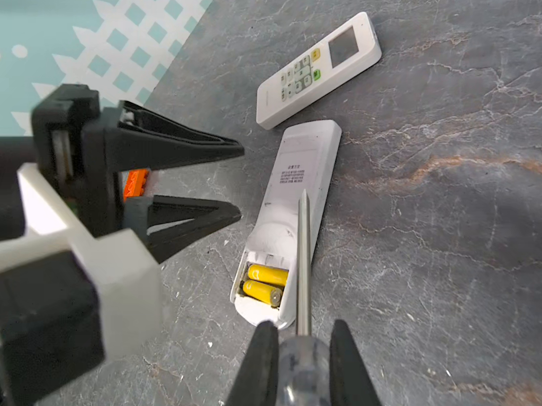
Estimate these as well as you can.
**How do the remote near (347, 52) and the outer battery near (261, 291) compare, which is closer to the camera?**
The outer battery

